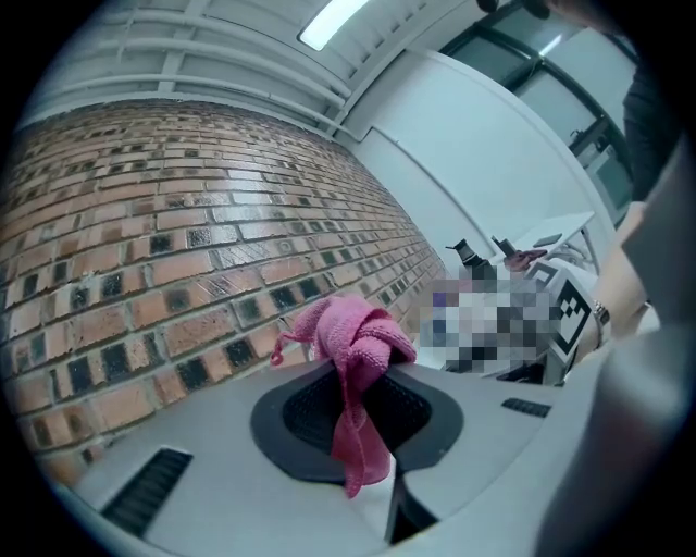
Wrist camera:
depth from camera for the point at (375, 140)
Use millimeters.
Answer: Maybe 1321 mm.
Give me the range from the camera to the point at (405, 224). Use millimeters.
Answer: It's 1135 mm away.
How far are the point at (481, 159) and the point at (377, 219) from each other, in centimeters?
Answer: Somewhere around 103.9 cm.
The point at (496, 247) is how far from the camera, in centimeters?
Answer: Around 100.5 cm.
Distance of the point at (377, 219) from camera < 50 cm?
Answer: no
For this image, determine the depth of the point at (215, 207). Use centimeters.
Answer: 30.8 cm from the camera.
